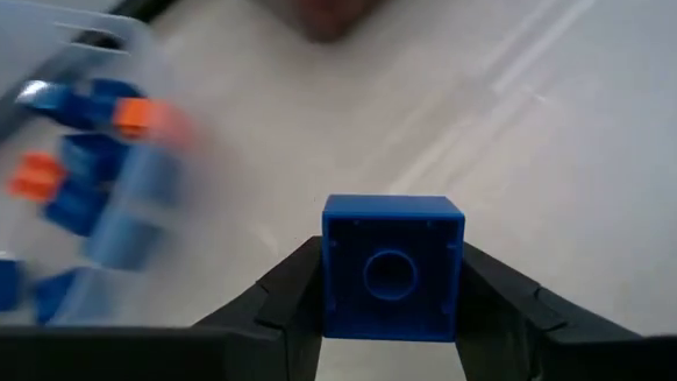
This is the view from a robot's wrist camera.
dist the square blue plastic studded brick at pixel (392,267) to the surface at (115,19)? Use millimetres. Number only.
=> 315
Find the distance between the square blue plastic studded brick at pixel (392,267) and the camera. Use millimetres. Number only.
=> 86
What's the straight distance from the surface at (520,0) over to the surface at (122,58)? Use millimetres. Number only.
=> 301
